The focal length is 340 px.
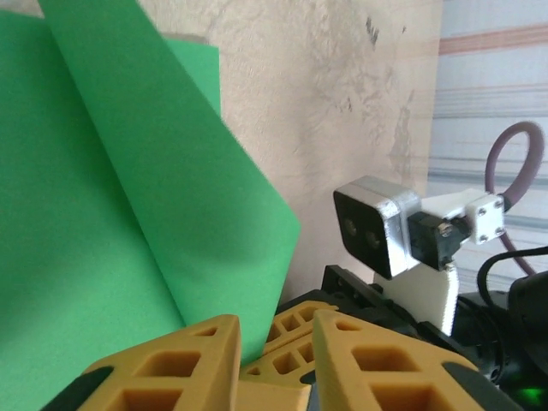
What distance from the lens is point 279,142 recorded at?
18.2 centimetres

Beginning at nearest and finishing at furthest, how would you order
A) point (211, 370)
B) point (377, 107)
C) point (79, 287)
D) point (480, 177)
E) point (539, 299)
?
point (211, 370) < point (79, 287) < point (539, 299) < point (377, 107) < point (480, 177)

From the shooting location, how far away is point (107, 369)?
63 millimetres

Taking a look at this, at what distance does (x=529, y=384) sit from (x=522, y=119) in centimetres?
47.7

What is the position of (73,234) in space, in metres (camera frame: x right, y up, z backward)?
(-0.058, -0.009, -0.098)

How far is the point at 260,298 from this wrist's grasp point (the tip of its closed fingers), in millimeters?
32

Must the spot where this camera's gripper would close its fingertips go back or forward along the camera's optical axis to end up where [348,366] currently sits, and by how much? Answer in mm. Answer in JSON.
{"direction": "back", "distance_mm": 31}

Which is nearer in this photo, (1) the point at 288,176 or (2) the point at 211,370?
(2) the point at 211,370

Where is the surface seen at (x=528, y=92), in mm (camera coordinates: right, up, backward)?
(404, 173, -517)

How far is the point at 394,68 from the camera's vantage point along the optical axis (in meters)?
0.342

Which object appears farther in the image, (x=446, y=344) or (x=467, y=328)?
(x=467, y=328)

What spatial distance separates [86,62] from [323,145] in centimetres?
16.6

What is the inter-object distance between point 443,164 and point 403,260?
524mm

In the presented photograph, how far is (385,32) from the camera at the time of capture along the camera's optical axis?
0.307 metres

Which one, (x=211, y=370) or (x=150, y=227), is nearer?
(x=211, y=370)

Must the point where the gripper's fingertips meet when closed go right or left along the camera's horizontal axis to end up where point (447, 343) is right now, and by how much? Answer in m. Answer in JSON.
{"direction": "right", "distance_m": 0.082}

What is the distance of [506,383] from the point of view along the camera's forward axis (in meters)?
0.202

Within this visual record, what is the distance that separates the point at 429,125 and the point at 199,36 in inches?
19.86

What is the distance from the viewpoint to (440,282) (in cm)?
15.9

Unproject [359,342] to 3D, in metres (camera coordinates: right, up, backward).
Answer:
(0.019, -0.030, -0.071)

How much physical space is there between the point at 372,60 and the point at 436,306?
0.698 ft

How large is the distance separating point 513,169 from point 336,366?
633 millimetres

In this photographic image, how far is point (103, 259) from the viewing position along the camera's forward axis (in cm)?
10.6

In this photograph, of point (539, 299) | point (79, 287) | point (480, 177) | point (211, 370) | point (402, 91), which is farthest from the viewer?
point (480, 177)

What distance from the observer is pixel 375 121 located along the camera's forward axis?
1.028 feet

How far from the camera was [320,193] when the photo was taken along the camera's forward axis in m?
0.233

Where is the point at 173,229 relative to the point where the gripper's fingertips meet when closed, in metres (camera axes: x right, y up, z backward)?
(-0.032, 0.026, -0.012)
